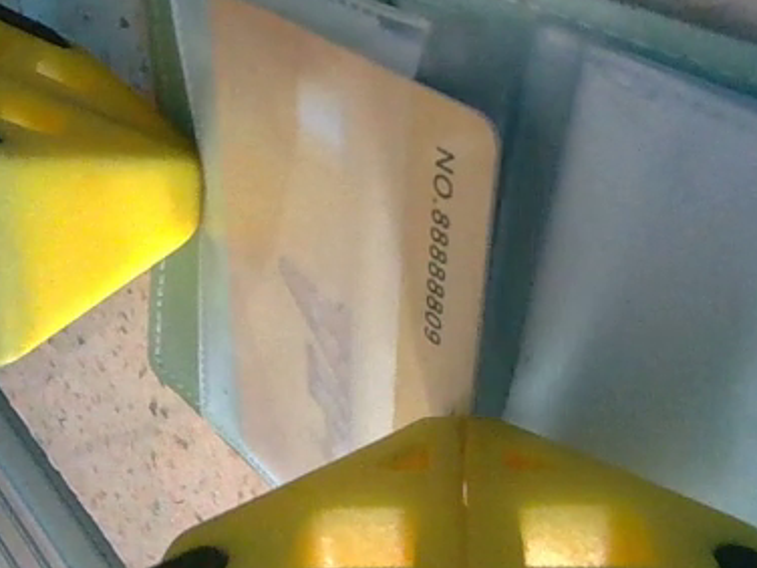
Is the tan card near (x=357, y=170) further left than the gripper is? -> yes
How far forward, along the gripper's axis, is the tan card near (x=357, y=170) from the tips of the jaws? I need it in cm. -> 2.1 cm
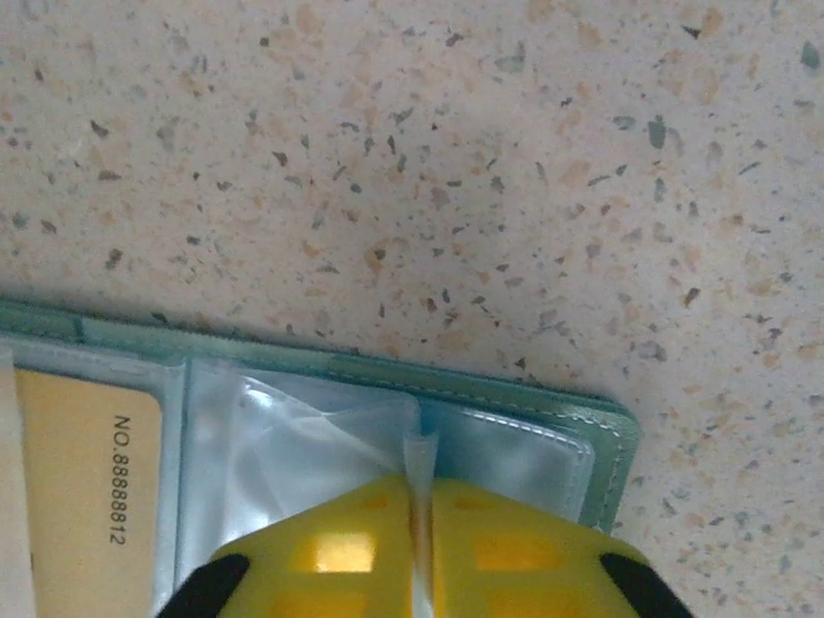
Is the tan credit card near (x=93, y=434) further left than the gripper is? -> yes
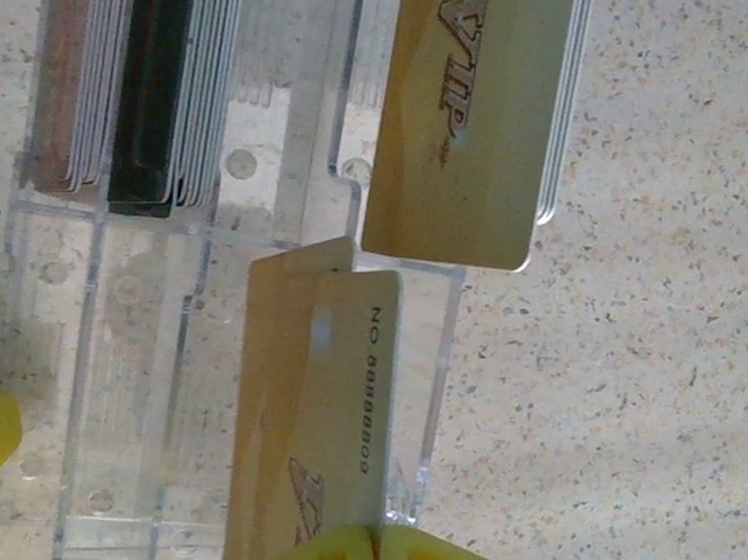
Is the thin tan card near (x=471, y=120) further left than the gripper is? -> no
